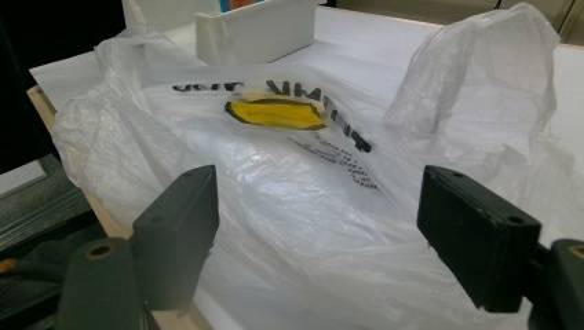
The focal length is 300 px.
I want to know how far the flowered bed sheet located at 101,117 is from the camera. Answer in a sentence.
No flowered bed sheet in view, so I can't say.
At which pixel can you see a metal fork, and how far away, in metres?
I can't answer that: there isn't a metal fork in the photo.
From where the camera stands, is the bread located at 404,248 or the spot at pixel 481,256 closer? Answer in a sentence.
I can't see the bread here.
